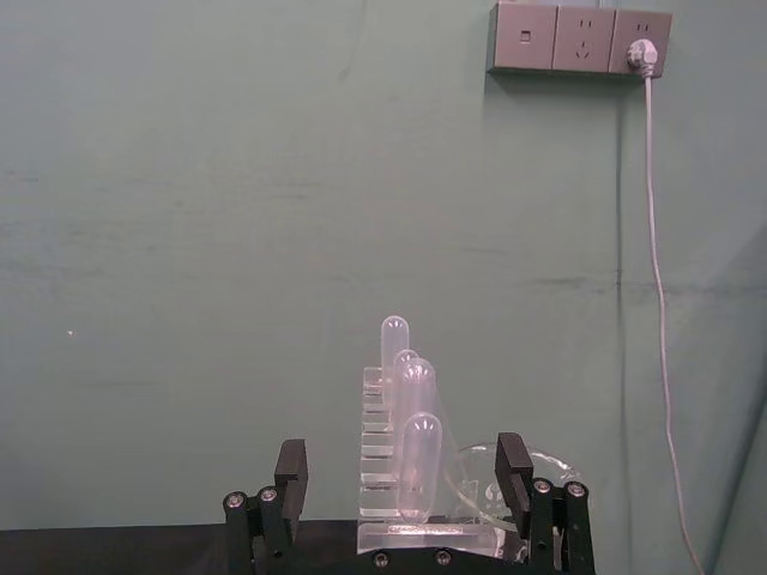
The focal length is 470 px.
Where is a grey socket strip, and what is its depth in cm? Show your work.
Pixel: (581, 40)
Opposite edges: (488, 35), (665, 49)
Size in pixels = sqrt((665 - 488)^2 + (49 - 35)^2) = 178 px
Real size ≈ 25.8 cm
Distance from the camera = focal length * real size / size in pixels = 470 * 25.8 / 178 = 68.1 cm
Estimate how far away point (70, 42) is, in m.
0.637
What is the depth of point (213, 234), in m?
0.712
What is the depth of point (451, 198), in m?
0.729
